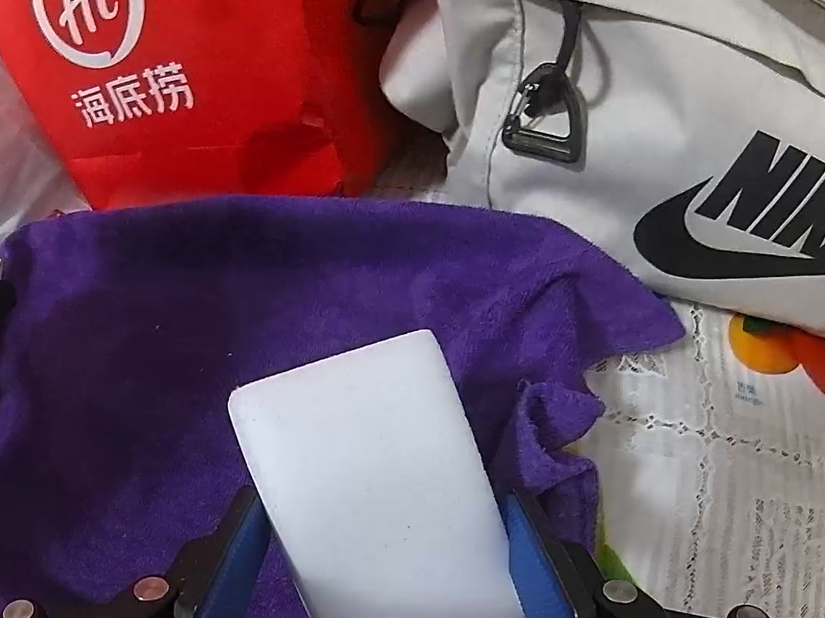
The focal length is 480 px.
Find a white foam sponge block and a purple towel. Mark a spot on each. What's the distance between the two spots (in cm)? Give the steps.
White foam sponge block: at (360, 454), depth ≈ 10.4 cm
Purple towel: at (60, 468), depth ≈ 18.1 cm
Offset in the image plane ≈ 14.9 cm
Depth offset = 18.1 - 10.4 = 7.7 cm
Total distance = √(offset in the image plane² + depth offset²) = √(14.9² + 7.7²) = 16.8 cm
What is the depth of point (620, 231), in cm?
16.9
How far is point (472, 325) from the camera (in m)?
0.173
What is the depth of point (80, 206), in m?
0.297
